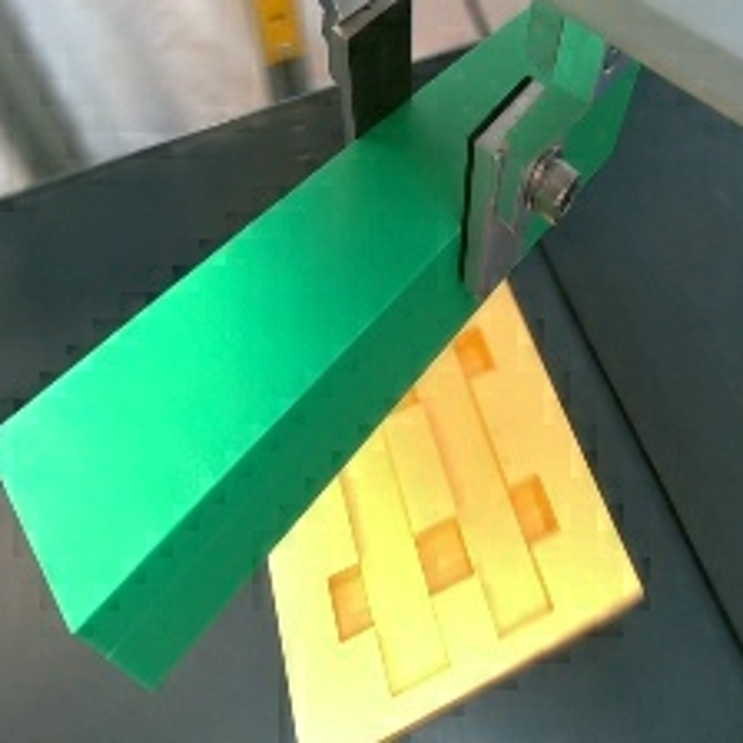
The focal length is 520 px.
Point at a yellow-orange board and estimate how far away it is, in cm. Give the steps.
Pixel: (472, 539)
Edges: (278, 606), (574, 442)
Span in the image = sqrt((574 - 278)^2 + (606 - 442)^2) = 338 px
Physical span ≈ 22.4 cm
Depth = focal length * physical span / span in the image = 520 * 22.4 / 338 = 34.5 cm
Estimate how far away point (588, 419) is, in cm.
44.5
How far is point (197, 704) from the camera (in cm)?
36.1
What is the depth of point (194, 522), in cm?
10.3
